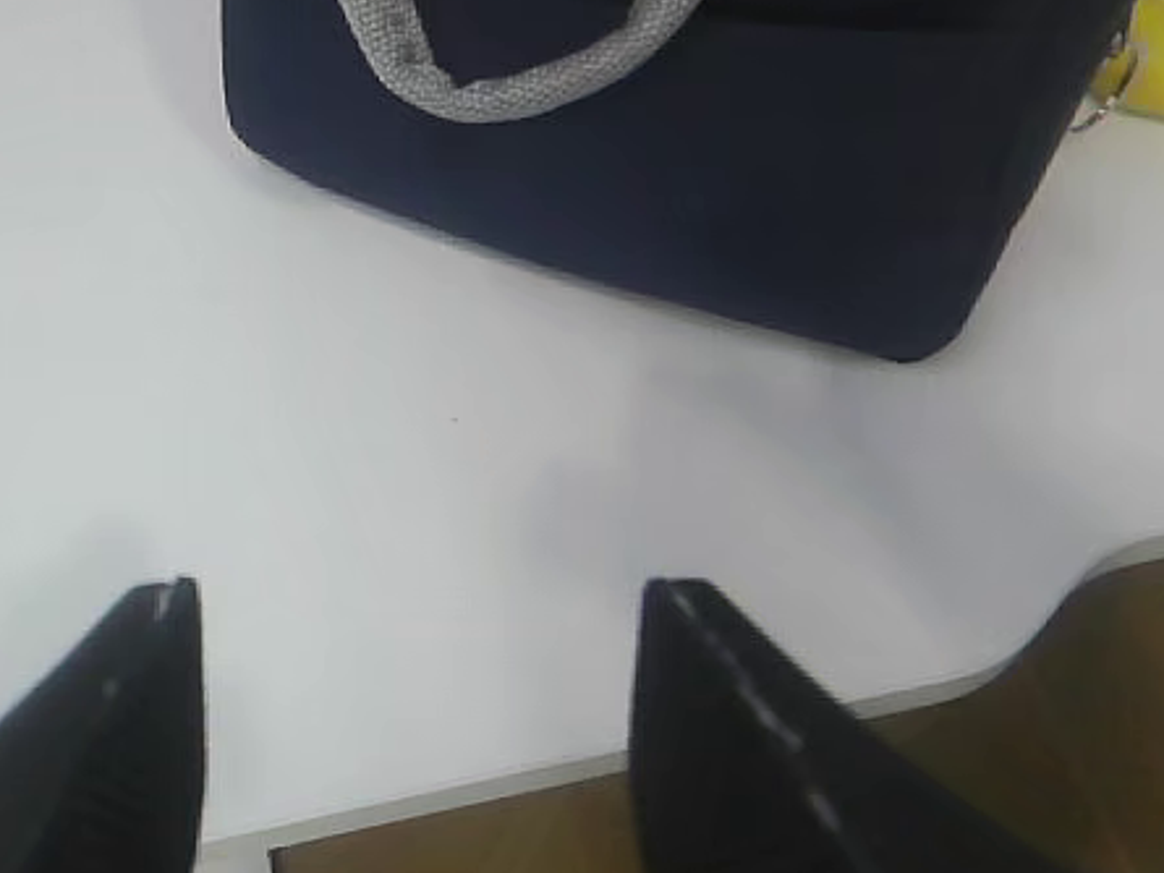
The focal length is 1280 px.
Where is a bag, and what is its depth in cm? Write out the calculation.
Pixel: (684, 139)
Edges: (223, 56), (1105, 56)
Apparent size = 1105 − 223 = 882 px
True size ≈ 21.3 cm
Depth = focal length × true size ÷ apparent size = 1280 × 21.3 ÷ 882 = 30.9 cm
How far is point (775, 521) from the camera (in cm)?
31.8
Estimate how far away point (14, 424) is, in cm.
33.3
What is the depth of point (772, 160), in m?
0.292
